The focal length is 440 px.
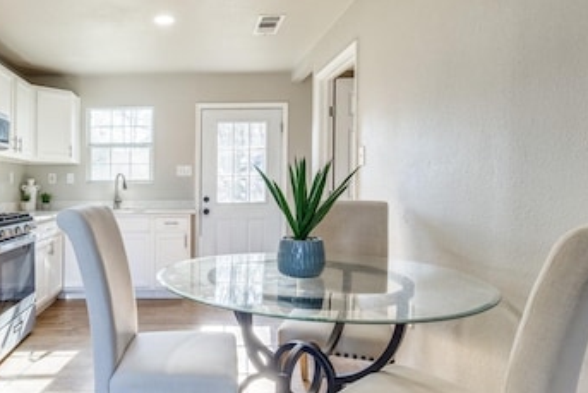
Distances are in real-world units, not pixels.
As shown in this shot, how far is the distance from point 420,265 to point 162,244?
8.95 ft

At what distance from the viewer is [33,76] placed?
159 inches

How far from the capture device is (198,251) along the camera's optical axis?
4543 mm

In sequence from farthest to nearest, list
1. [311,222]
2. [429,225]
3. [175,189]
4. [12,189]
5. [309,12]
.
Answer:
[175,189]
[12,189]
[309,12]
[429,225]
[311,222]

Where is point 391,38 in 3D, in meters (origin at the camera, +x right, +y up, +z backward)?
(0.47, 0.82, -2.40)

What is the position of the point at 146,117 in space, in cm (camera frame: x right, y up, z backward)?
(-158, 84, -444)

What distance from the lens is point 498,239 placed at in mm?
1700

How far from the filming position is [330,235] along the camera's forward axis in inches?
87.6

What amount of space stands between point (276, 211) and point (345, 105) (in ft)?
4.75

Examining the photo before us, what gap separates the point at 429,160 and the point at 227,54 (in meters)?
2.36

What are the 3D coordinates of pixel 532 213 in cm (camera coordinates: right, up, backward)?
(69, -4, -155)

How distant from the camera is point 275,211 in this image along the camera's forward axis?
184 inches

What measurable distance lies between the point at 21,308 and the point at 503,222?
8.89 ft

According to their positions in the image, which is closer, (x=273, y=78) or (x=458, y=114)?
(x=458, y=114)

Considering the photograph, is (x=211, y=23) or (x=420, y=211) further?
(x=211, y=23)

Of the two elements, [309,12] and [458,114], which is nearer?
[458,114]

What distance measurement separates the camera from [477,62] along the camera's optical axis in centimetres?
176

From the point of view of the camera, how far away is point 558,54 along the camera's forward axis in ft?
4.70

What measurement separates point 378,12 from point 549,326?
78.0 inches

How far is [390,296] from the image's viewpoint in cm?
153

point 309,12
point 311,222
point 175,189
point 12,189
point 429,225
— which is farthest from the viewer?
point 175,189

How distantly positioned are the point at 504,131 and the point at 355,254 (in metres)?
0.86

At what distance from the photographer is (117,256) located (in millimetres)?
1678
